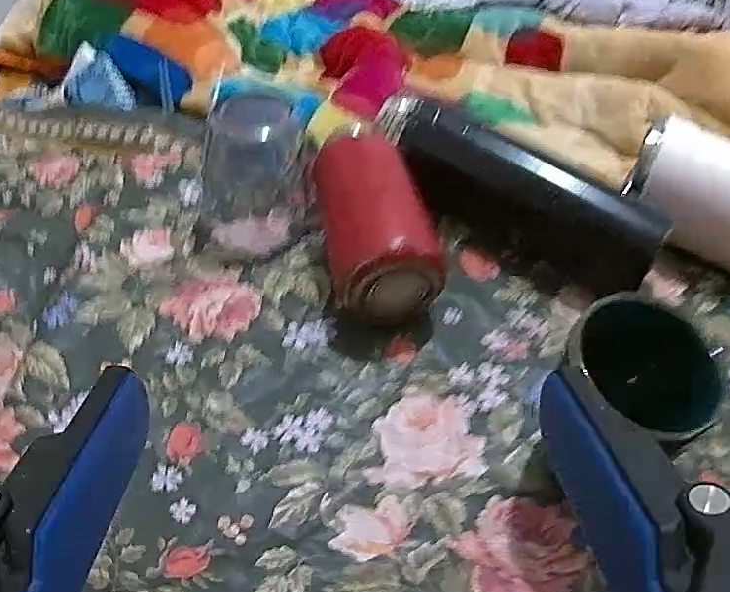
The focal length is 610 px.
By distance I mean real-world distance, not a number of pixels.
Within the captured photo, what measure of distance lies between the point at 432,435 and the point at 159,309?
16.4cm

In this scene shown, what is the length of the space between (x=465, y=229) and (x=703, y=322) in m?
0.173

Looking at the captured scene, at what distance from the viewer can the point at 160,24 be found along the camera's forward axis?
637mm

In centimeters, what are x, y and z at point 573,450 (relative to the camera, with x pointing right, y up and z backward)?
(3.7, -2.8, -10.2)

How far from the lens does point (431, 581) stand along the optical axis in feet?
0.790

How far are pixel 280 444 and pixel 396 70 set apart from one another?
1.721ft

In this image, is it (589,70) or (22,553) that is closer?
(22,553)

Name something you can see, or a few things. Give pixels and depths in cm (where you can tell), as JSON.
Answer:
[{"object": "red flask", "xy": [381, 224], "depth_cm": 30.9}, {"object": "clear glass", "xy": [251, 184]}, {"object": "cup", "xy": [647, 376], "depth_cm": 25.4}]

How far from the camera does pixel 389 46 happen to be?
69.3cm

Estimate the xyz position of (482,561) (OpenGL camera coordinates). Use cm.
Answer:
(5.2, -11.9, -24.8)

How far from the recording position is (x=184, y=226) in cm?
37.9

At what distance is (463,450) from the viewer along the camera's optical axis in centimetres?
28.6

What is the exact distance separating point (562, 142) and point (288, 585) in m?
0.567

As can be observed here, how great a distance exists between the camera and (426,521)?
10.24 inches

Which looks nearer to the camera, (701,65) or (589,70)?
(701,65)

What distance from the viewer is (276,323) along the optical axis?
1.087 ft

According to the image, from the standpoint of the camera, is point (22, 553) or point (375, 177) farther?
point (375, 177)

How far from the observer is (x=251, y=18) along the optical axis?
0.776m
